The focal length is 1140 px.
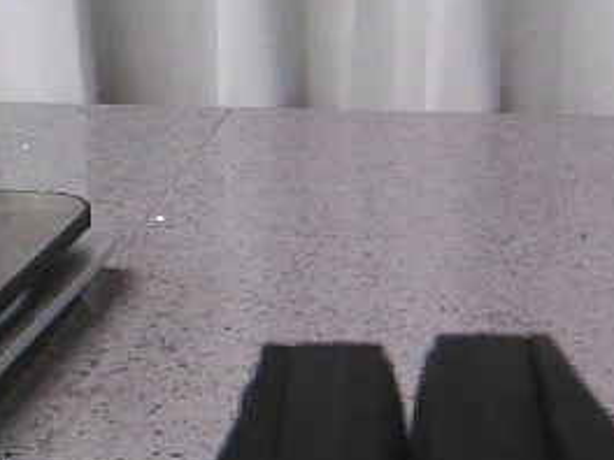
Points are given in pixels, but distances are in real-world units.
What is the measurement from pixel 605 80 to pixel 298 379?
0.668 meters

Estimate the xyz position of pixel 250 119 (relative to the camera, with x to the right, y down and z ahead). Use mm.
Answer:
(-35, -68, 707)

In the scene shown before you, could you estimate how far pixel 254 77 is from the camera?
2.443 feet

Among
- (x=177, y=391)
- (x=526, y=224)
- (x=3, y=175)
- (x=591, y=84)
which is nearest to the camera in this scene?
(x=177, y=391)

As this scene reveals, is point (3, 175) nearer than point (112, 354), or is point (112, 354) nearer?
point (112, 354)

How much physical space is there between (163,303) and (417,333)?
0.333 feet

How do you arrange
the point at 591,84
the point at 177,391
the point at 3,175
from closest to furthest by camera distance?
the point at 177,391 → the point at 3,175 → the point at 591,84

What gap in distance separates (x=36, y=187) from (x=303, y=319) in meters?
0.208

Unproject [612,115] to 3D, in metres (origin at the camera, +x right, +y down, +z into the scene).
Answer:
(0.194, -0.072, 0.712)

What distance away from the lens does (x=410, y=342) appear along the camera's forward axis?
1.393 ft

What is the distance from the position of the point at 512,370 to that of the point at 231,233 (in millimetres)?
431

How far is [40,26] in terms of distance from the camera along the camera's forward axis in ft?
2.447

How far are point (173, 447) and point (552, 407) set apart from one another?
0.923 feet

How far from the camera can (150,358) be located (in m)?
0.414

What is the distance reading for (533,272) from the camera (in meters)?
0.483

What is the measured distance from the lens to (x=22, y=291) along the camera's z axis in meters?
0.391

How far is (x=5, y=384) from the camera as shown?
0.385 m

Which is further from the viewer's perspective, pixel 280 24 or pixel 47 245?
pixel 280 24

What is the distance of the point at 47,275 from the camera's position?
419 millimetres

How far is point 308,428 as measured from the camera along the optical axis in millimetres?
90

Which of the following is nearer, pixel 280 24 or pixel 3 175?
pixel 3 175

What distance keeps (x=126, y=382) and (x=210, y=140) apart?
28.6 cm

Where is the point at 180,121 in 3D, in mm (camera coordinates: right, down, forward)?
(-77, -66, 702)
